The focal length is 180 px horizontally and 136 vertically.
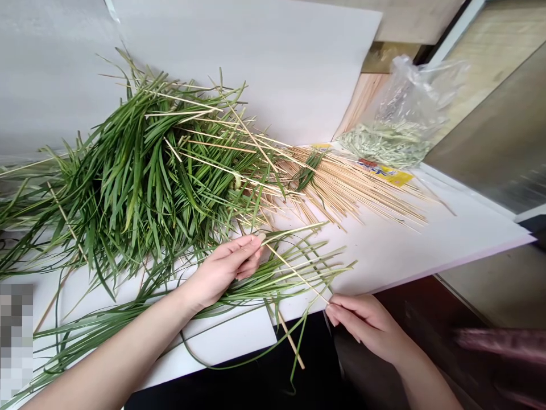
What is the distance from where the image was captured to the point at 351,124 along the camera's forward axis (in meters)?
0.617

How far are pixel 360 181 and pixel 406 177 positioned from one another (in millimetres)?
142

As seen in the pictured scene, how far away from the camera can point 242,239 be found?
0.241 metres

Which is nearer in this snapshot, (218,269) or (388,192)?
(218,269)

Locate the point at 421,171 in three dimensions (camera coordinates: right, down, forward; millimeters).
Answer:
(432, -127, 536)

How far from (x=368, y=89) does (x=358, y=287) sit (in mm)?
669

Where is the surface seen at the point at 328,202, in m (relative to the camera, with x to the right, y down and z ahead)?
(0.126, -0.009, 0.419)

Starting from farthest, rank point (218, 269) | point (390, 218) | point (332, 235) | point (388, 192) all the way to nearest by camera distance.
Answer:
1. point (388, 192)
2. point (390, 218)
3. point (332, 235)
4. point (218, 269)

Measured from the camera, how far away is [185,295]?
0.188 m

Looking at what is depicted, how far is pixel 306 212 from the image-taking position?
0.395 m

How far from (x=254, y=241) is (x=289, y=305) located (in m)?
0.138

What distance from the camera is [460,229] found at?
0.380m

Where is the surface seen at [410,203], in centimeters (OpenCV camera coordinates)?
(31.9, -0.4, 42.6)

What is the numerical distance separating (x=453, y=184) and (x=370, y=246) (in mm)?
383

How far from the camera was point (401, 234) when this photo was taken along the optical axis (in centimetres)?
36.1

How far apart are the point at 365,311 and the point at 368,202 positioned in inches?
11.48

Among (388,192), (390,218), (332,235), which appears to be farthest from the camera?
(388,192)

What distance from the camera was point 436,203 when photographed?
0.432 m

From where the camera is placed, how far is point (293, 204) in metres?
0.409

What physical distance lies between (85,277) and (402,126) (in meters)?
0.755

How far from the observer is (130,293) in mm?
252

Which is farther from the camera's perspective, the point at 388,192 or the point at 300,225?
the point at 388,192
